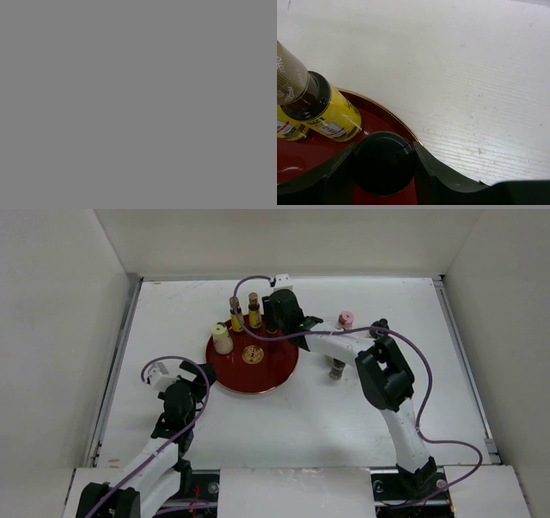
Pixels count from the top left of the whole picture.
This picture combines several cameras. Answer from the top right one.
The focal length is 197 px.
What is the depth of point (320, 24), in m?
0.28
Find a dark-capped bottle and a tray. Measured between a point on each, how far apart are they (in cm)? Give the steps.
Dark-capped bottle: at (382, 162), depth ≈ 12.1 cm
Tray: at (388, 113), depth ≈ 21.4 cm
Gap across the image ≈ 3.4 cm
Depth gap = 21.4 - 12.1 = 9.3 cm
Total distance = sqrt(gap across the image^2 + depth gap^2) = sqrt(3.4^2 + 9.3^2) = 9.9 cm
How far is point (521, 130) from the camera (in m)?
0.23
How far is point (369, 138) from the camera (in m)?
0.12
